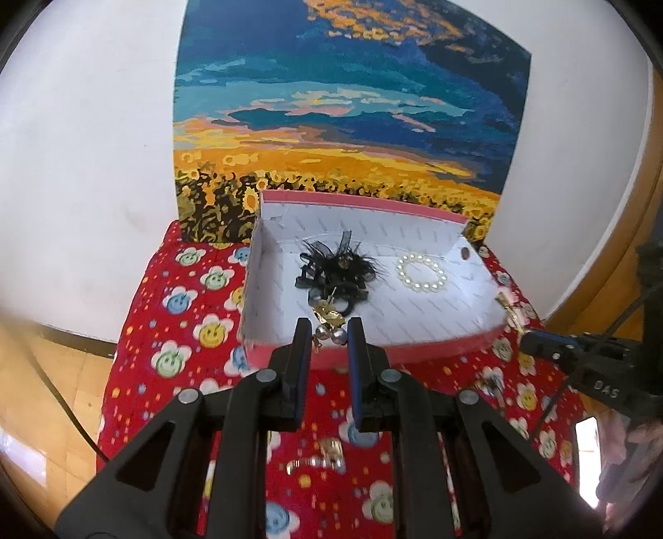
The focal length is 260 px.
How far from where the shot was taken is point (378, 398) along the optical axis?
0.233ft

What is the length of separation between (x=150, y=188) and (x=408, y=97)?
0.385 m

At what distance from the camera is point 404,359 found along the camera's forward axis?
21.6 centimetres

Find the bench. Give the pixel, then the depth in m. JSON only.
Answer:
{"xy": [173, 331], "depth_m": 0.212}

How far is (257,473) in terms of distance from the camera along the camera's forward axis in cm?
4.0

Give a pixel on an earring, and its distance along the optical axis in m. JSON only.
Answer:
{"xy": [330, 321], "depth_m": 0.135}

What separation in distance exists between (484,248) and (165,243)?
547mm

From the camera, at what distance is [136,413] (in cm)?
14.2

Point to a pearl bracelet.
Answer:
(422,274)

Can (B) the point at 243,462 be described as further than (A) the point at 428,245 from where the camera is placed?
No

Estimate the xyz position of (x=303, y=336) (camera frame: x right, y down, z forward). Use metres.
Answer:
(-0.010, 0.029, 0.100)

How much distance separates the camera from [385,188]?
0.318 metres

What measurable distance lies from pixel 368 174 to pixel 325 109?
0.098 m

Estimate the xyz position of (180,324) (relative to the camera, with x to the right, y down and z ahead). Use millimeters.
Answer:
(-149, 60, 221)

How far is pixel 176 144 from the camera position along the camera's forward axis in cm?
24.1

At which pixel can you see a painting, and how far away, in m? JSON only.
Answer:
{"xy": [347, 103], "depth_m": 0.249}

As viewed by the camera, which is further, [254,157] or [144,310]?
[254,157]

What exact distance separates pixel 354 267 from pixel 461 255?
176 millimetres

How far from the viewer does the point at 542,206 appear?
41.0 cm

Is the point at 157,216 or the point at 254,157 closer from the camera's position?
the point at 254,157

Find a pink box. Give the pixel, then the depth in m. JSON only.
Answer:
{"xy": [414, 352], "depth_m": 0.205}

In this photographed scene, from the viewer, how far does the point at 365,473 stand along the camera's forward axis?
0.482 ft
